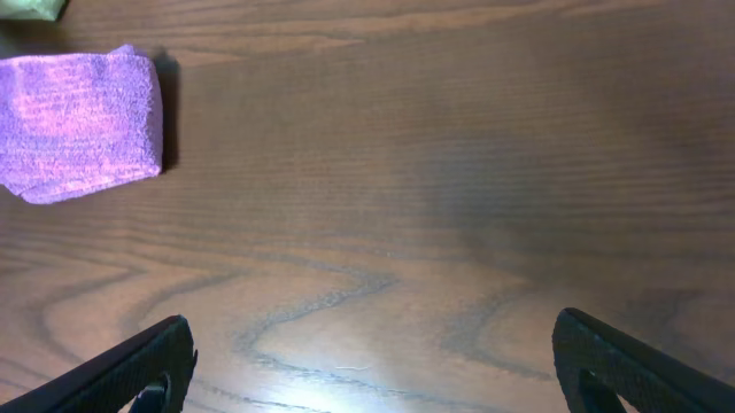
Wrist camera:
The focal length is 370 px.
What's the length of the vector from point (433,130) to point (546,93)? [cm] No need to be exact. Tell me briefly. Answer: The 3D distance between point (433,130) and point (546,93) comes to 7 centimeters.
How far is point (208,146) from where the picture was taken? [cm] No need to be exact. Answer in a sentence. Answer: Seen from the camera, point (208,146) lies at a depth of 30 centimeters.
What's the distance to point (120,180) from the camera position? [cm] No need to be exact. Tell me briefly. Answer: Point (120,180) sits 30 centimeters from the camera.
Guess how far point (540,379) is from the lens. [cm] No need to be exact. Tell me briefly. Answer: Point (540,379) is at a depth of 20 centimeters.
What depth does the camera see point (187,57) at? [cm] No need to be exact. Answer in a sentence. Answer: Relative to the camera, point (187,57) sits at a depth of 33 centimeters.
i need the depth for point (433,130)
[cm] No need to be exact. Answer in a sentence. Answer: From the look of it, point (433,130) is 25 centimeters from the camera.
